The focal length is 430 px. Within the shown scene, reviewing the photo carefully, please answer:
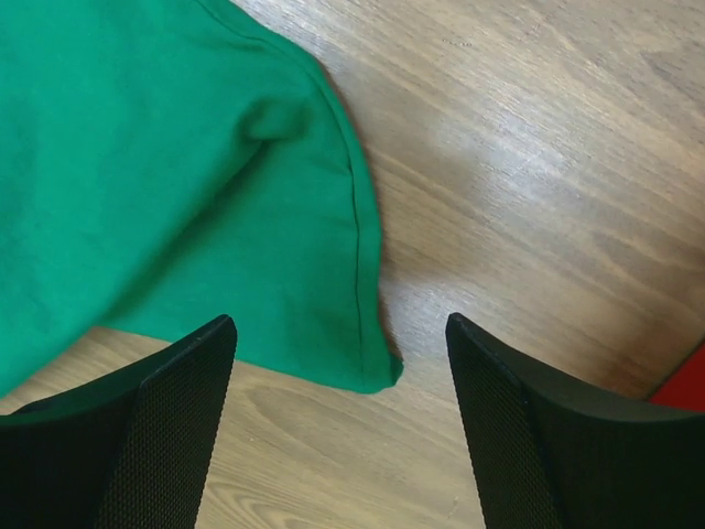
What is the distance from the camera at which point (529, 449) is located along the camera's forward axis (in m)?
0.079

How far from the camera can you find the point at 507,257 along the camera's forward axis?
0.565 ft

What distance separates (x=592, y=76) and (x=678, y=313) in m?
0.101

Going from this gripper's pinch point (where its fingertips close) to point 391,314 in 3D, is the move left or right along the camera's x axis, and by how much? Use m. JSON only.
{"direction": "right", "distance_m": 0.022}

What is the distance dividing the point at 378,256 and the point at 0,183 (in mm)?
159

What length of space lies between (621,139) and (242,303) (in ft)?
0.530

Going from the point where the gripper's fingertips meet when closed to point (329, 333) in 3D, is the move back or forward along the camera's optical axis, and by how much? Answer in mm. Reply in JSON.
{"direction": "forward", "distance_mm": 31}

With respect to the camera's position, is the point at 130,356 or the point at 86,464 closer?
the point at 86,464

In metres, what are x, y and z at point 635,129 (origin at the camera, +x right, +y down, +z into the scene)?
(0.099, -0.049, 0.152)

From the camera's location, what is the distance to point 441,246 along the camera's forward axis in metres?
0.174

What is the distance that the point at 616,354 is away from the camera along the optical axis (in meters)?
0.181

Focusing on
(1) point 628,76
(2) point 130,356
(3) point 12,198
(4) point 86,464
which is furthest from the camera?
(2) point 130,356

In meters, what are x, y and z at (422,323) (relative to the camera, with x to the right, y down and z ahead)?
(0.029, 0.024, 0.186)

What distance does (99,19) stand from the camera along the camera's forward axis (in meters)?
0.156

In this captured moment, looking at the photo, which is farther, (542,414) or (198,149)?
(198,149)

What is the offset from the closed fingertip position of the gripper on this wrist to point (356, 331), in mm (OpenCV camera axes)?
(6, 7, 28)

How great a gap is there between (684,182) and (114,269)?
0.725 feet

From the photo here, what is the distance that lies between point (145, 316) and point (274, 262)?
6.7cm

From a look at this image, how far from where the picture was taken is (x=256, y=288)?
0.187 metres

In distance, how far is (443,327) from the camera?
0.186 meters

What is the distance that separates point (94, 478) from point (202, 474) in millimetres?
52

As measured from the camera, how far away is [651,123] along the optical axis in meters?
0.151

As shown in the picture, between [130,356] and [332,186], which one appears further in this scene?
[130,356]

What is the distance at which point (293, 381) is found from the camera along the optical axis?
0.203 metres

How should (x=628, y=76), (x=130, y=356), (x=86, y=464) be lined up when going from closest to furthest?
1. (x=86, y=464)
2. (x=628, y=76)
3. (x=130, y=356)

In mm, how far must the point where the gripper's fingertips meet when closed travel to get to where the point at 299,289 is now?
41

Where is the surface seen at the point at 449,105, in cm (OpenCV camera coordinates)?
(3.4, -5.8, 15.6)
